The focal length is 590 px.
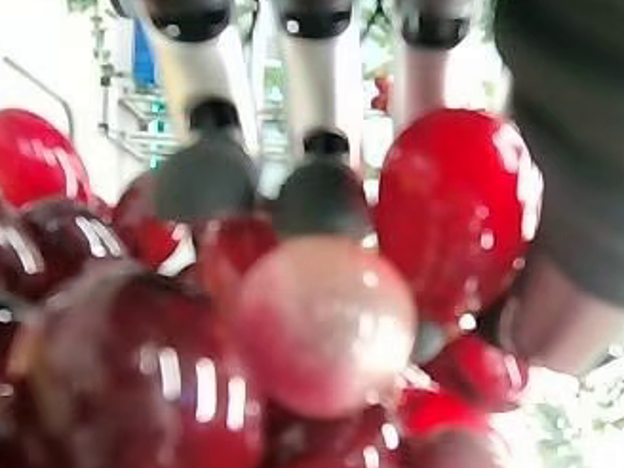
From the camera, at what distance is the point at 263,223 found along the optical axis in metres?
0.128

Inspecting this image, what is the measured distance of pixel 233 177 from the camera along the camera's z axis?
0.445 feet

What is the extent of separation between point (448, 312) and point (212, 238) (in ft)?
0.166

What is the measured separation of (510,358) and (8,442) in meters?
0.090

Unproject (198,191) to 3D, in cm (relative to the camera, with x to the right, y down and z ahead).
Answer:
(-2.3, -0.8, 13.4)

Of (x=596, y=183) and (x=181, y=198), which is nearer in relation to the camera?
(x=596, y=183)

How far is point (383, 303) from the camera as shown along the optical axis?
9.9cm

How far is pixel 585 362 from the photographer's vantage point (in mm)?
105

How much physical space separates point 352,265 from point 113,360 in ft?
0.128

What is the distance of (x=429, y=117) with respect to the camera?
12.0 centimetres

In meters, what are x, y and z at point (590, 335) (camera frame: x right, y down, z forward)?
(0.049, 0.018, 0.098)

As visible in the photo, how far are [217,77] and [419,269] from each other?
6.8cm

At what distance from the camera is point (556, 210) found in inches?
3.35

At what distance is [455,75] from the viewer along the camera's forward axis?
0.144 m

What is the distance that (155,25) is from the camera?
140 mm

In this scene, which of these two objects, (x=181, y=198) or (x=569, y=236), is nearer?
(x=569, y=236)

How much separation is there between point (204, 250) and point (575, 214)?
74 millimetres

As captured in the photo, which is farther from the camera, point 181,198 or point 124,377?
point 181,198

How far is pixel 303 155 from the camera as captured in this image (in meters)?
0.150

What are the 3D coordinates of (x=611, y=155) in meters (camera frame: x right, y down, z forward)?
(0.036, -0.010, 0.070)
